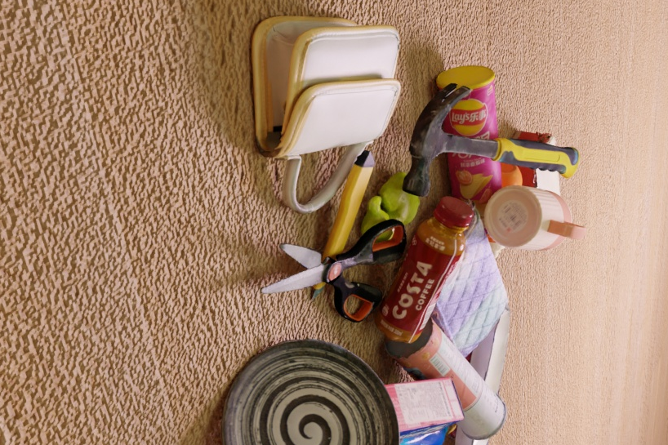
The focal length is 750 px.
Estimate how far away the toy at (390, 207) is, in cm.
85.5
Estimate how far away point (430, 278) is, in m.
0.816
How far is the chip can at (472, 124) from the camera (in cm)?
96.5
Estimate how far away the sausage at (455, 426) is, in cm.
113.4
